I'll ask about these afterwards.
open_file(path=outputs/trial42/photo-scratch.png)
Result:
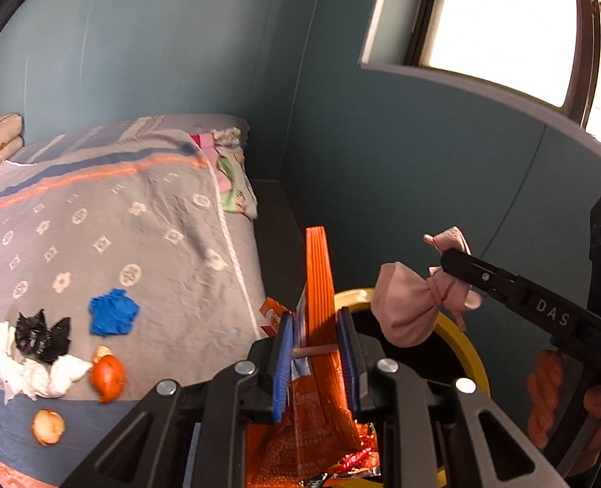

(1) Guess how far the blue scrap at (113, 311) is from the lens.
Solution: 277 mm.
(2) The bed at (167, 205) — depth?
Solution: 501 mm.
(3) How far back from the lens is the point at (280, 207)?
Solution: 1519 mm.
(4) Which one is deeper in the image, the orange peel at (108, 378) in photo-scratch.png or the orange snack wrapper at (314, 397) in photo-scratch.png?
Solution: The orange peel.
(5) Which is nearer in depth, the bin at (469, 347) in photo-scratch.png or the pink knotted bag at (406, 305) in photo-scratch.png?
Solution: The pink knotted bag.
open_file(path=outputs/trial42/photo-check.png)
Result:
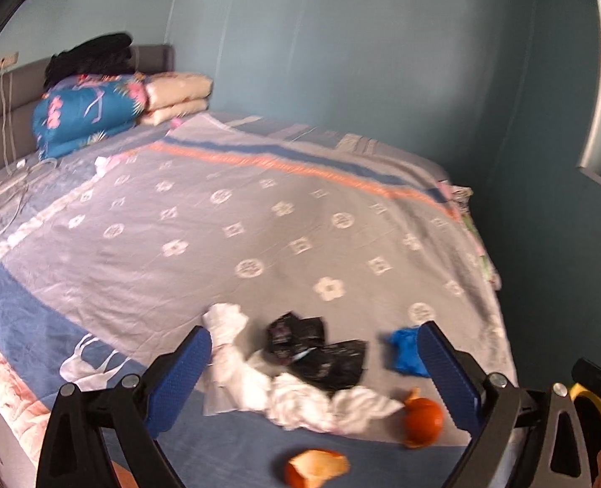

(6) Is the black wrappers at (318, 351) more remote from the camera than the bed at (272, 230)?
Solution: No.
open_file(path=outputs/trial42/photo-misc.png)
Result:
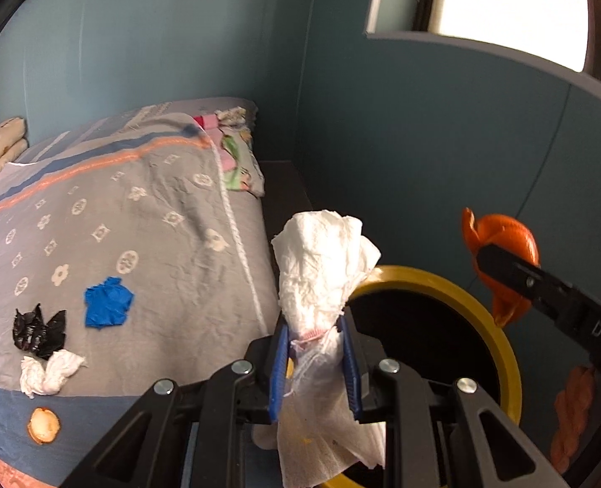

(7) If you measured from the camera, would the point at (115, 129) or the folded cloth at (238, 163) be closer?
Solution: The folded cloth at (238, 163).
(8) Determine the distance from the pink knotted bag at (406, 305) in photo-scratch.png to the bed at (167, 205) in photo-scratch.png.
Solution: 510 mm.
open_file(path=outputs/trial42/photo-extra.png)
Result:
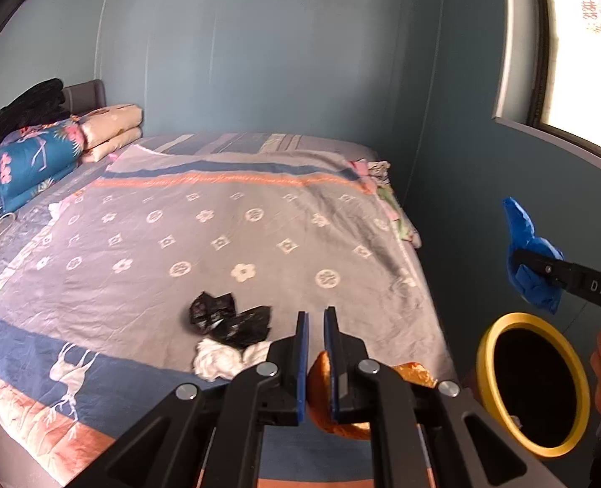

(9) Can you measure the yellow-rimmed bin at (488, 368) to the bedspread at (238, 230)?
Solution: 547 mm.
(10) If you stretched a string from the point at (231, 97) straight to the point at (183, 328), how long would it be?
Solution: 1641 mm.
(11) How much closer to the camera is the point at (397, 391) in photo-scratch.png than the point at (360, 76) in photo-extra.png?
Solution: 1282 mm.
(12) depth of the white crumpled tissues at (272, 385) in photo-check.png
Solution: 246 mm.
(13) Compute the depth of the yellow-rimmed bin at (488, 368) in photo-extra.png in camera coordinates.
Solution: 236 mm.
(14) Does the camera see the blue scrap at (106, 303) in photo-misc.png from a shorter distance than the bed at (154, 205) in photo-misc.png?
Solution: Yes.
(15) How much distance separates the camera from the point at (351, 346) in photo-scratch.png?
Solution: 87 mm.
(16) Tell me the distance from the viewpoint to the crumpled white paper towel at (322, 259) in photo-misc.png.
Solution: 118 mm.
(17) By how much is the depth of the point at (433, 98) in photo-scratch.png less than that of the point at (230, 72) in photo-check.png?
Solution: 1127 mm.
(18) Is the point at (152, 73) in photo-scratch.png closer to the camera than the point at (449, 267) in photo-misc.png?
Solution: No.
